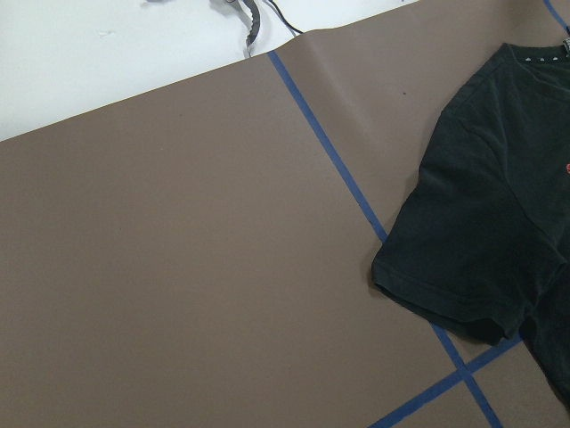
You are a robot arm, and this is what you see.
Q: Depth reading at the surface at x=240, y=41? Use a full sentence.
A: Along the camera's viewing axis, the surface at x=240, y=41 is 61.5 cm out.
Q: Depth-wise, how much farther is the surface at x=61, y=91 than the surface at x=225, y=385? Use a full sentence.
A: The depth gap between the surface at x=225, y=385 and the farther surface at x=61, y=91 is 19.2 cm.
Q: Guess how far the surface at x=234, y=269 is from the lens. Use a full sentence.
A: Along the camera's viewing axis, the surface at x=234, y=269 is 39.6 cm out.
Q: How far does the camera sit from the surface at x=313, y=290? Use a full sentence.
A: The camera sees the surface at x=313, y=290 at a depth of 39.7 cm.
